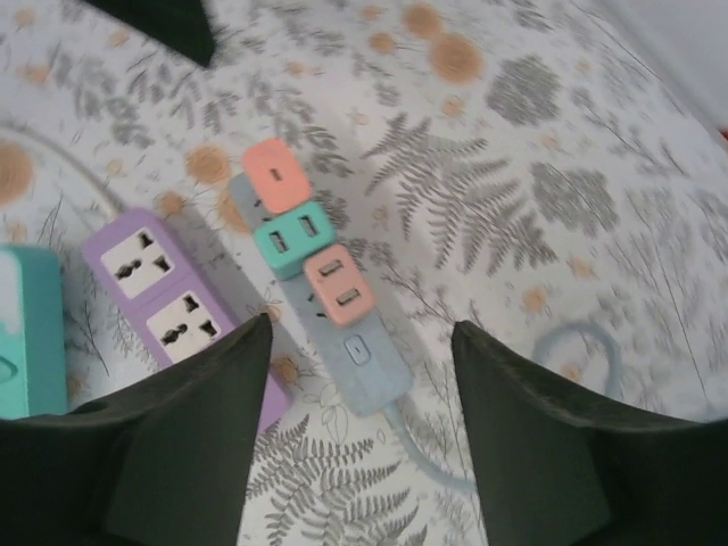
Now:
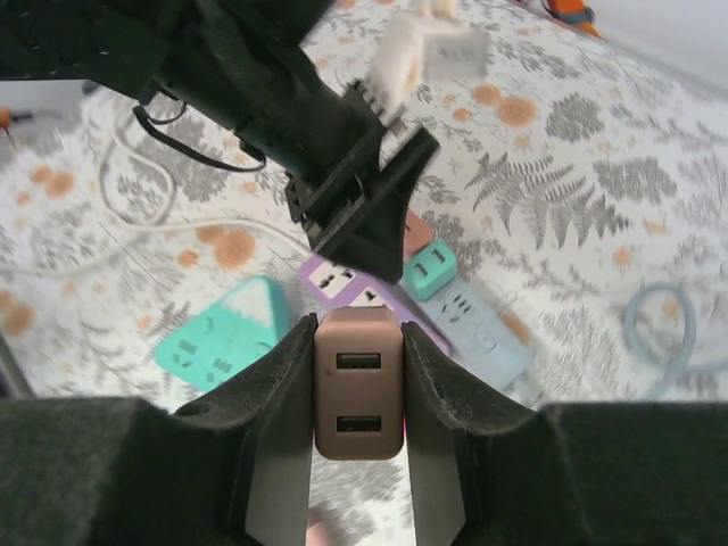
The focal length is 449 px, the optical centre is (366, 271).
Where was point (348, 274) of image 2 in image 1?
[164, 264]
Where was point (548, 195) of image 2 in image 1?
[468, 195]
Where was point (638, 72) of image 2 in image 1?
[618, 49]
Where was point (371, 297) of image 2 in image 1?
[192, 306]
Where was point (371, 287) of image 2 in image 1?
[194, 291]
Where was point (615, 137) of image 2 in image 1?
[567, 133]
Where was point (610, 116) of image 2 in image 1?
[568, 102]
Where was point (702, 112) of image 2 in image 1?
[670, 127]
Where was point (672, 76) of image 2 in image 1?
[652, 67]
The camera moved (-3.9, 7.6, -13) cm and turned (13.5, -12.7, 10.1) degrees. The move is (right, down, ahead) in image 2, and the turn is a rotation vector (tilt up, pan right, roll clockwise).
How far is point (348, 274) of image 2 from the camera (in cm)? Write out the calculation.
Match in image 1: (164, 264)
Lens distortion: small
Without the rotation = (164, 264) rotated by (-13.5, 12.7, -10.1) degrees = (281, 394)
Disparity in y = 394 − 274 = 120 px
Pixels from centre = 394 − 271 = 123 px
Depth = (focal length × move down − pixels from centre × move ahead) ÷ disparity = (449 × 7.6 − 123 × (-13)) ÷ 120 = (3412.4 − (-1599)) ÷ 120 = 5011.4 ÷ 120 = 41.8 cm
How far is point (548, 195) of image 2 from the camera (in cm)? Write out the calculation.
Match in image 1: (468, 195)
Lens distortion: small
Without the rotation = (468, 195) rotated by (-13.5, 12.7, -10.1) degrees = (570, 273)
Disparity in y = 273 − 195 = 78 px
Pixels from centre = 273 − 271 = 2 px
Depth = (focal length × move down − pixels from centre × move ahead) ÷ disparity = (449 × 7.6 − 2 × (-13)) ÷ 78 = (3412.4 − (-26)) ÷ 78 = 3438.4 ÷ 78 = 44.1 cm
